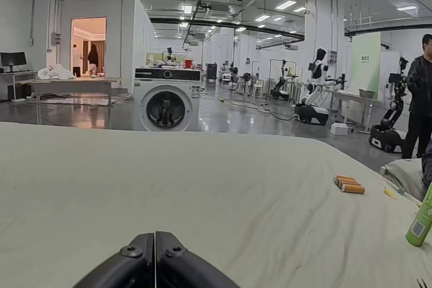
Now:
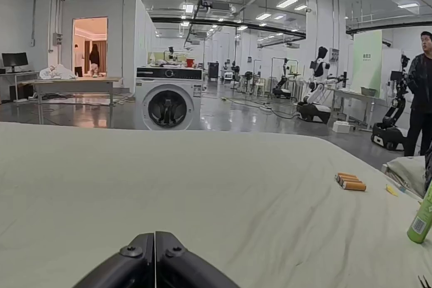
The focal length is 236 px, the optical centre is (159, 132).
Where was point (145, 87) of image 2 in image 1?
[143, 88]
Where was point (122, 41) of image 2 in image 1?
[120, 41]
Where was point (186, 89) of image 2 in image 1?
[184, 90]
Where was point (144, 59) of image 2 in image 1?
[142, 60]
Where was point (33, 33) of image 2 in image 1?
[32, 33]
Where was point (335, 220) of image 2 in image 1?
[334, 222]
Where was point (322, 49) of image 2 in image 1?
[321, 51]
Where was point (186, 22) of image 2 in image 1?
[185, 23]
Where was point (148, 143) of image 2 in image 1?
[147, 144]
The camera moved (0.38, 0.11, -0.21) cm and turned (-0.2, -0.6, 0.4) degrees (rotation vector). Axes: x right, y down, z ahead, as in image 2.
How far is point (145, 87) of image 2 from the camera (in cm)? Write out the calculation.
In image 1: (143, 88)
Lens distortion: small
Without the rotation = (143, 88) rotated by (0.2, 0.6, -0.4) degrees = (145, 87)
Parallax in x = 145 − 145 = 0 px, too small to triangulate
Depth ≈ 206.9 cm
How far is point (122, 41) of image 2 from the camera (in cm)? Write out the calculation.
In image 1: (120, 41)
Lens distortion: too large to triangulate
Depth ≈ 661.2 cm
